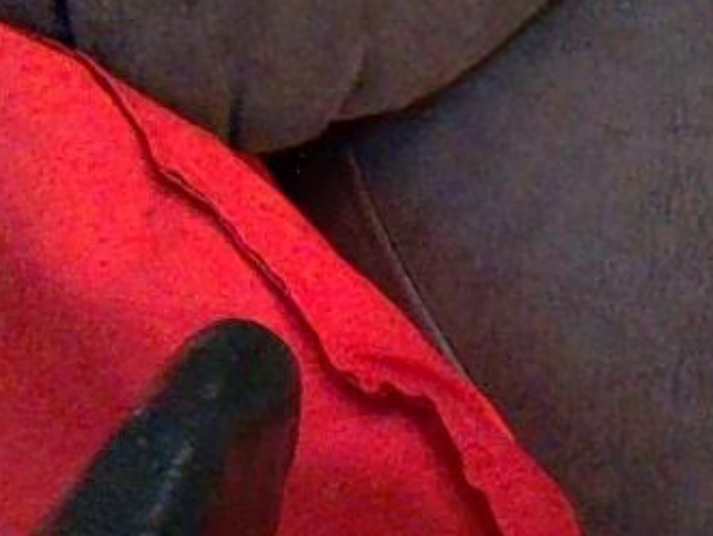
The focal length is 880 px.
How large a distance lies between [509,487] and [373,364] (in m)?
0.03

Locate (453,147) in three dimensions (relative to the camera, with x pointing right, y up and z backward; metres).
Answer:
(0.023, 0.028, -0.206)

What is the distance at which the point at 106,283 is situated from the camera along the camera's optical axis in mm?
162

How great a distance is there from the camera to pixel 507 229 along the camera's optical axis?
19.6 centimetres

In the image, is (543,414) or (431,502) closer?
(431,502)

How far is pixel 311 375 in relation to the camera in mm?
147

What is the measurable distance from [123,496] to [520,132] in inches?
6.13

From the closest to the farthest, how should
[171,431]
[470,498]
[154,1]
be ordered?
[171,431]
[470,498]
[154,1]

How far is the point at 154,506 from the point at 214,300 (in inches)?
3.73

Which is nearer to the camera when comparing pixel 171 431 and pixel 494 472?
pixel 171 431

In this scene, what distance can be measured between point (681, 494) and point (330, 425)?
3.03 inches

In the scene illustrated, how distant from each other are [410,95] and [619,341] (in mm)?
75

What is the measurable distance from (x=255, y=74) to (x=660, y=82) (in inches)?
3.58

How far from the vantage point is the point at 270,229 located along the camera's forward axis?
166mm

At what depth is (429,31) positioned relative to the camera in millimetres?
197

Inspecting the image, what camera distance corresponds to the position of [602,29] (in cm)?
20.6

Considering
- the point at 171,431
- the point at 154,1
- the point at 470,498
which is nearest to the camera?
the point at 171,431

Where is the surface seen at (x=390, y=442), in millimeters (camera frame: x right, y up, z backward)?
(6, -29, -142)

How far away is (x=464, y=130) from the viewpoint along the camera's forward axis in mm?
207

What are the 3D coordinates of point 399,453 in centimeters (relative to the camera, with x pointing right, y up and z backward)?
(0.7, -3.1, -14.2)

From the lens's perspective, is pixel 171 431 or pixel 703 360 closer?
pixel 171 431

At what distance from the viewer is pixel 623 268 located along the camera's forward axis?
18.4 cm

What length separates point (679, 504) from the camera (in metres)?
0.17
